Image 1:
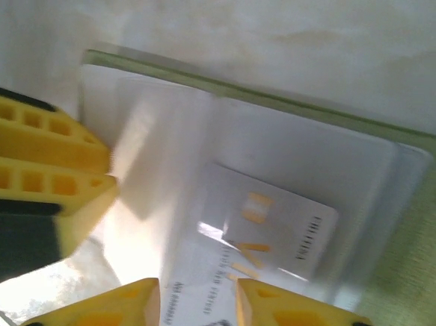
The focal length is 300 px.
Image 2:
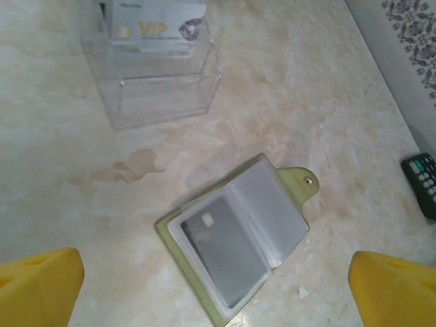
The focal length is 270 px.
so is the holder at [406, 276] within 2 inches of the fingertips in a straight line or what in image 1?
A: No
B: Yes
A
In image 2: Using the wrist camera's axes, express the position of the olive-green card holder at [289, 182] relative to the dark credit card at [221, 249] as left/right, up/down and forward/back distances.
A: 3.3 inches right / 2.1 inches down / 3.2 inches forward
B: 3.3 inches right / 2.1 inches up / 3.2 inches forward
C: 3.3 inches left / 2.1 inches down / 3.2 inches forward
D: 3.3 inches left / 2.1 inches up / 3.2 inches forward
B
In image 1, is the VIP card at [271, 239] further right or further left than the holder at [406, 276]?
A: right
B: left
B
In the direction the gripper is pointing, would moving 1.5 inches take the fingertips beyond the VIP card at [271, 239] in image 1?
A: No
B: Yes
B
